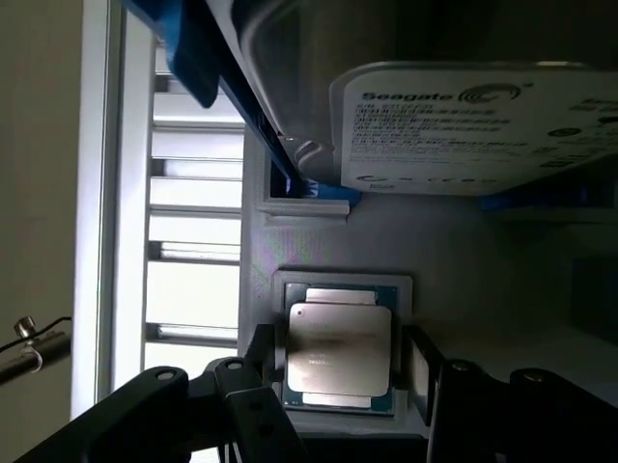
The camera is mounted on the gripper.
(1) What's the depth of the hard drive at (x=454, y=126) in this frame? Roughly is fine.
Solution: 67 mm
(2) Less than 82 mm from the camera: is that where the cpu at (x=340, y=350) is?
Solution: no
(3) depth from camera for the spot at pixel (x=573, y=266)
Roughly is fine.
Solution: 157 mm
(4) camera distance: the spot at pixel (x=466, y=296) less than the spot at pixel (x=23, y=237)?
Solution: yes
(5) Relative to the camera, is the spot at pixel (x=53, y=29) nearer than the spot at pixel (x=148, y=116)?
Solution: no
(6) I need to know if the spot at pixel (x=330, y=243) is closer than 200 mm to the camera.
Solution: yes
